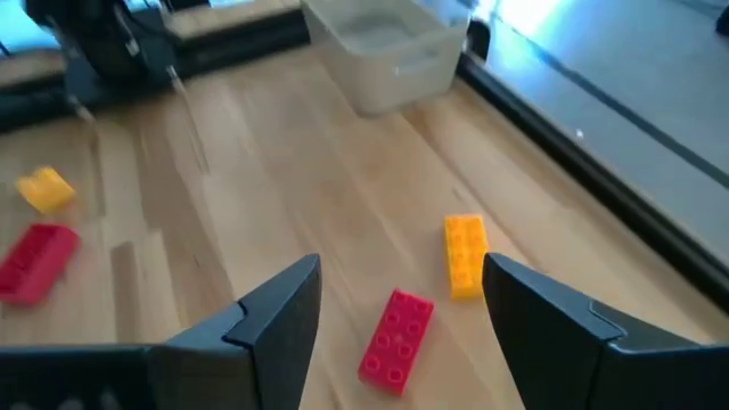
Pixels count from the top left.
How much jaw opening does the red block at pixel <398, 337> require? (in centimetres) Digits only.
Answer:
3.1
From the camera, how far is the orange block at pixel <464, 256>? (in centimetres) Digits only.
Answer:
28.0
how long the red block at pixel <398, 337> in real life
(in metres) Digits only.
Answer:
0.065
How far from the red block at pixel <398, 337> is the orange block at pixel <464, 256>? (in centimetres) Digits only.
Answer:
7.9
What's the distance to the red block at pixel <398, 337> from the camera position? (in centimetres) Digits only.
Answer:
24.7
